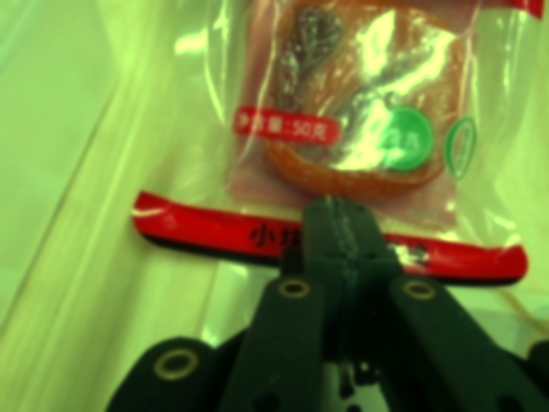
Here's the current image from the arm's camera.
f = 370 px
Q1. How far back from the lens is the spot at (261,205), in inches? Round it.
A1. 4 inches

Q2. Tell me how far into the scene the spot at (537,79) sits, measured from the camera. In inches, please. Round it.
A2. 6 inches

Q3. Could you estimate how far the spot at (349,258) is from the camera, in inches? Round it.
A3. 3 inches

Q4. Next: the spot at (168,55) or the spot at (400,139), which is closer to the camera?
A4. the spot at (400,139)

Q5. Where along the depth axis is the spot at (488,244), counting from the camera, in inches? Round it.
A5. 5 inches

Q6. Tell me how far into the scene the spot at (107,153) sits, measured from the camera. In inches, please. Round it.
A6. 5 inches

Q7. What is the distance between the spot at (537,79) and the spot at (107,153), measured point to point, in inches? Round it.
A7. 6 inches

